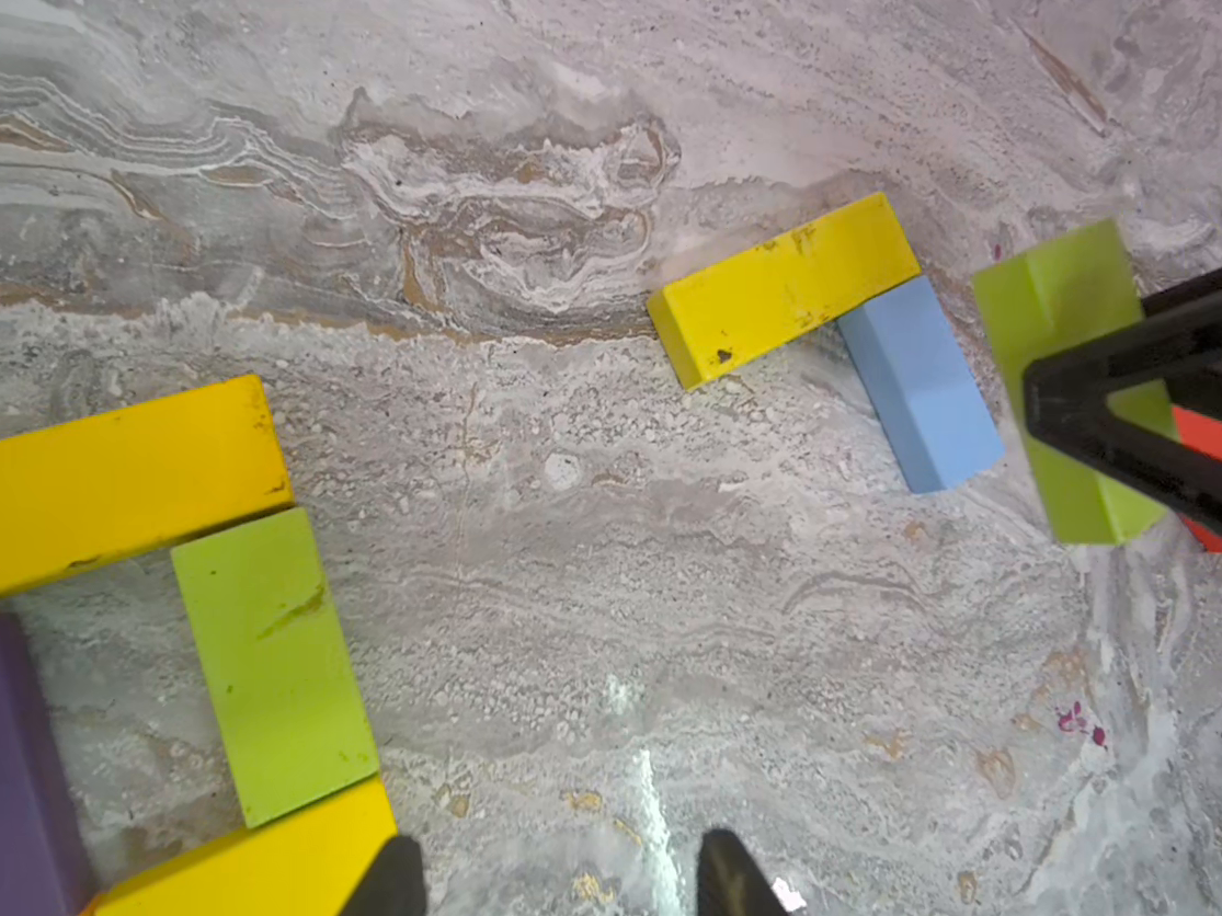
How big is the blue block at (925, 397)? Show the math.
Actual span: about 6.0 cm
Edge pixels: (880, 296), (963, 480)
Span in pixels = sqrt((963 - 880)^2 + (480 - 296)^2) = 202 px
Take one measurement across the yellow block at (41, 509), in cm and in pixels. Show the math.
Actual span: about 3.0 cm
Edge pixels: (22, 434), (60, 578)
Span in pixels = sqrt((60 - 22)^2 + (578 - 434)^2) = 149 px
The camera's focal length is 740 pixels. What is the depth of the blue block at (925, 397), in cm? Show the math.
Depth = focal length * actual span / span in pixels = 740 * 6.0 / 202 = 22.0 cm
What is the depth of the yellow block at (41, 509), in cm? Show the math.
Depth = focal length * actual span / span in pixels = 740 * 3.0 / 149 = 14.9 cm
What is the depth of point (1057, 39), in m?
0.30
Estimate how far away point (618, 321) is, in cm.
22.1
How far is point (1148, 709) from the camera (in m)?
0.26
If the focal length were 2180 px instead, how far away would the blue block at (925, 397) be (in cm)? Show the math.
Depth = focal length * actual span / span in pixels = 2180 * 6.0 / 202 = 64.8 cm
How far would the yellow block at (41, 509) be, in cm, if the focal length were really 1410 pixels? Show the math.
Depth = focal length * actual span / span in pixels = 1410 * 3.0 / 149 = 28.4 cm
